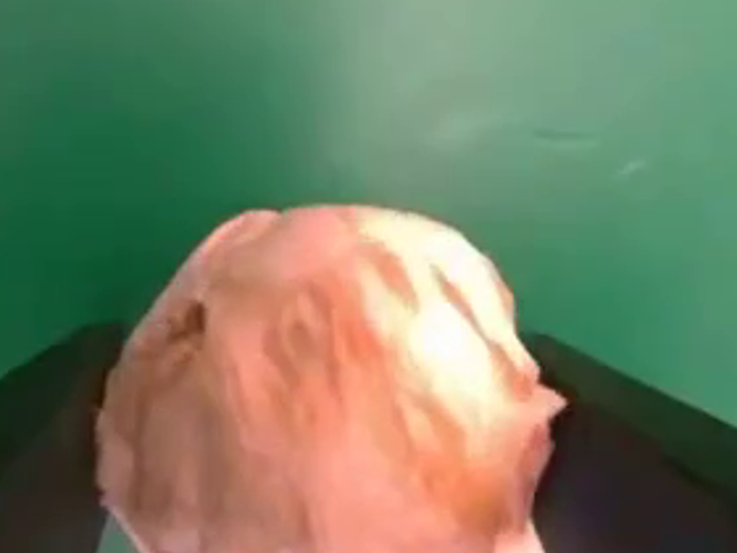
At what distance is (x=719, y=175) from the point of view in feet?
0.386

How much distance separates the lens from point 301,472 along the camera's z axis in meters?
0.080

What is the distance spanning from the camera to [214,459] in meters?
0.082

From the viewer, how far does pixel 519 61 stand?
0.110 m

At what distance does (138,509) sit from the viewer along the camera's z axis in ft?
0.281

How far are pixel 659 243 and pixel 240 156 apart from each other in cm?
5.6

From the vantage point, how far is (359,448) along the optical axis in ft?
0.265

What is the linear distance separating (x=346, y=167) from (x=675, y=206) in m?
0.044

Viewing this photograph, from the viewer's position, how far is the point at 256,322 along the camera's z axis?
0.082m

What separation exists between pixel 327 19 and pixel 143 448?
56 mm

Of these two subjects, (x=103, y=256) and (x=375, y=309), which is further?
(x=103, y=256)

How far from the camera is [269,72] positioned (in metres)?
0.105

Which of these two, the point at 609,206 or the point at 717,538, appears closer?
the point at 717,538

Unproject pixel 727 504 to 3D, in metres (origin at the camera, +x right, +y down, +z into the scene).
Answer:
(0.027, 0.018, 0.072)

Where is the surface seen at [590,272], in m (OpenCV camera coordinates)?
(0.028, -0.001, 0.117)

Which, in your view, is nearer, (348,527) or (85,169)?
(348,527)

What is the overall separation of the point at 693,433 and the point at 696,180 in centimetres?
4.5

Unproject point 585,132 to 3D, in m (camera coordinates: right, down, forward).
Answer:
(0.027, -0.019, 0.113)

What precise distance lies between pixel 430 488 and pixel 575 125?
2.10 inches

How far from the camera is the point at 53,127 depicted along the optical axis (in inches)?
3.99
